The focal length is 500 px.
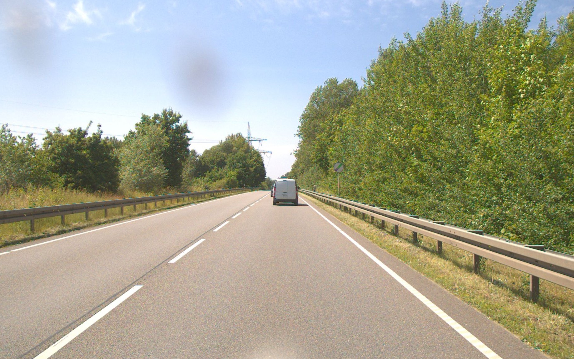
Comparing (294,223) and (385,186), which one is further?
(385,186)

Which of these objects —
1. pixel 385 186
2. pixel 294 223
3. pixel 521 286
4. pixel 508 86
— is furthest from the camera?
pixel 385 186

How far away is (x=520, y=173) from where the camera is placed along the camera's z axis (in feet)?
34.0

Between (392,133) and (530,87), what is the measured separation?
32.8 feet

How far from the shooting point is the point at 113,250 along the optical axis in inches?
435

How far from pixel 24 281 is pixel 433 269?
262 inches

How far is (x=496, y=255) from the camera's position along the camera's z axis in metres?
6.93

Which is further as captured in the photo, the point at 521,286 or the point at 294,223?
the point at 294,223

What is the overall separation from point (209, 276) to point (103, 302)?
2.10 m

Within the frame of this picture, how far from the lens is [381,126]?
23940mm

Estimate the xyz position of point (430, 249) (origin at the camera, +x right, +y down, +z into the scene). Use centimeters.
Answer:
(317, 147, 1112)

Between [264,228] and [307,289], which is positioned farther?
[264,228]

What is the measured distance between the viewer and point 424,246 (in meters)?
11.4

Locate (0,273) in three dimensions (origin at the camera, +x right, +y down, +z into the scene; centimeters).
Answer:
(-461, 145, 819)

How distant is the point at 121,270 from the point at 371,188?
1914cm

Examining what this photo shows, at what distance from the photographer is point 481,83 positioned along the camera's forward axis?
1783cm

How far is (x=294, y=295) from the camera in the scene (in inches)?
271

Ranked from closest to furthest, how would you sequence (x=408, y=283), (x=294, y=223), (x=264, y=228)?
(x=408, y=283) < (x=264, y=228) < (x=294, y=223)

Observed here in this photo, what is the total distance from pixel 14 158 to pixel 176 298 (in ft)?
80.9

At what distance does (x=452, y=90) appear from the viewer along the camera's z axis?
16.7 metres

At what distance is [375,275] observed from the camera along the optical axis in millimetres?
8394

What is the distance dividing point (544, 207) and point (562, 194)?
391 millimetres

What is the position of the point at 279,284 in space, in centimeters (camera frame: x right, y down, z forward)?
(-11, 150, 761)
